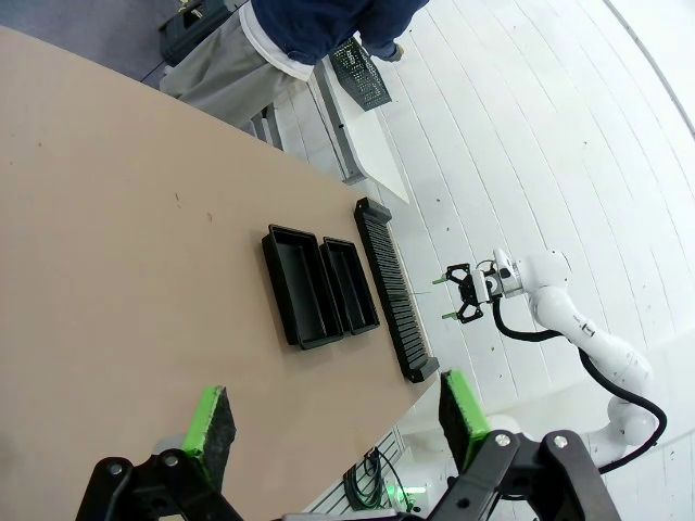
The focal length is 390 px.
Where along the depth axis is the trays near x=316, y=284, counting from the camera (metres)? 0.668 m.
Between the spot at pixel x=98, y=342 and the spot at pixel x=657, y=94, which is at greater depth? The spot at pixel x=657, y=94.
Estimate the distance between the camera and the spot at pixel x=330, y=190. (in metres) 0.905 m.
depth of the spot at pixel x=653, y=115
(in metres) 1.510 m.
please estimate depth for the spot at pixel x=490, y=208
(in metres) 1.943 m.
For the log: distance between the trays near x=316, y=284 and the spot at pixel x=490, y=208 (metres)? 1.542 m.
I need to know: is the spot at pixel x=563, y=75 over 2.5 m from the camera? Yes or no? No.
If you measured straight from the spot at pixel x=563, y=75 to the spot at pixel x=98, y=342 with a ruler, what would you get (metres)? 2.319 m.
